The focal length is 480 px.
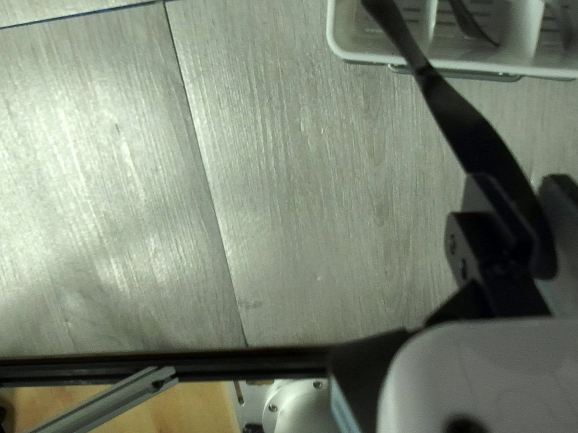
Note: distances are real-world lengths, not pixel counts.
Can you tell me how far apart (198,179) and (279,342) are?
17.1 cm

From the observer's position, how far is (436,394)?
7.1 centimetres

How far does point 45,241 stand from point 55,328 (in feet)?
0.320

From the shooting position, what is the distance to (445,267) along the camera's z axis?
396 millimetres

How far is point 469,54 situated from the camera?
249 millimetres

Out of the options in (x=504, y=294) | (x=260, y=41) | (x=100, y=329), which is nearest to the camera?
(x=504, y=294)

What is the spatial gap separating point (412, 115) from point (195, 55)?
166 millimetres

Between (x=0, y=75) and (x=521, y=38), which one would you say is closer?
(x=521, y=38)

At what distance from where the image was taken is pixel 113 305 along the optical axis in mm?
476

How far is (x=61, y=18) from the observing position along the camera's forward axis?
37.3cm

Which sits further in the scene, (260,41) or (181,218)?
(181,218)

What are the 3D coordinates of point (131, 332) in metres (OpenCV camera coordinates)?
(-0.152, 0.112, 0.486)

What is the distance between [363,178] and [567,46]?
16.3 cm

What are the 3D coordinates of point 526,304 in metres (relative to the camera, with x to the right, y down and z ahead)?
(0.051, 0.019, 0.103)

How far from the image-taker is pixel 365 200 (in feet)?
1.262

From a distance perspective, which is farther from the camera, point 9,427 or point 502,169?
point 9,427

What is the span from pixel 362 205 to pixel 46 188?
0.272 m

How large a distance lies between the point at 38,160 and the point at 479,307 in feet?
1.349

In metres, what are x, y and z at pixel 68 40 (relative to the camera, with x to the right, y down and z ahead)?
(-0.165, -0.132, 0.375)

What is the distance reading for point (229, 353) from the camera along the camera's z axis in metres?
0.471

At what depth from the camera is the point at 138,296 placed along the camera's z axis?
0.466m

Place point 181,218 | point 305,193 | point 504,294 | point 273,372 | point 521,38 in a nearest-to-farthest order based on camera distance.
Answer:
1. point 504,294
2. point 521,38
3. point 305,193
4. point 181,218
5. point 273,372

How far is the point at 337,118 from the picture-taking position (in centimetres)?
36.1
